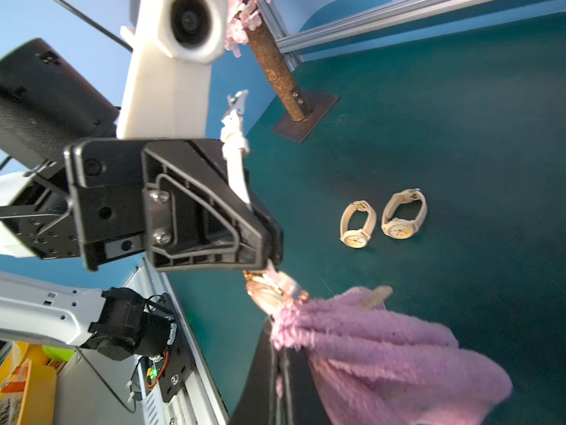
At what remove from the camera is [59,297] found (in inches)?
12.89

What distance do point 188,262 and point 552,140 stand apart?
0.422m

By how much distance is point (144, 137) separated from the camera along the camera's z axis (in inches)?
4.68

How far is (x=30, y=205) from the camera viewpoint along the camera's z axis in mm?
194

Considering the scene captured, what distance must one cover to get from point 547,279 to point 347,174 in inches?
10.62

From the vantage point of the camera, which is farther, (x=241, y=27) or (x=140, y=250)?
(x=241, y=27)

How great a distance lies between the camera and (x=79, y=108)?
155mm

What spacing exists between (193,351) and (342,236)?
0.320 metres

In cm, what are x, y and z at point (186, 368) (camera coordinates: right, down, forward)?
(-16.0, 24.0, 40.1)

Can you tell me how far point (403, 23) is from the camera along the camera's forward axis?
0.517m

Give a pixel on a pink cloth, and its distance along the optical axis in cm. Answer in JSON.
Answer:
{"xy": [393, 349], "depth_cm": 9.8}

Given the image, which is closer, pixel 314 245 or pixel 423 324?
pixel 423 324

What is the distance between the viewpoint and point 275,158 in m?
0.595

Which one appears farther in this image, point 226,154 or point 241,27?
point 241,27

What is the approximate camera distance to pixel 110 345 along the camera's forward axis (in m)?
0.369

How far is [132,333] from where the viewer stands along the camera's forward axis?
385mm

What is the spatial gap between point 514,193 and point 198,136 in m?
0.354

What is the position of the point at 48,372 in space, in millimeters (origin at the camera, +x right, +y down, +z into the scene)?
(-616, 389, 620)
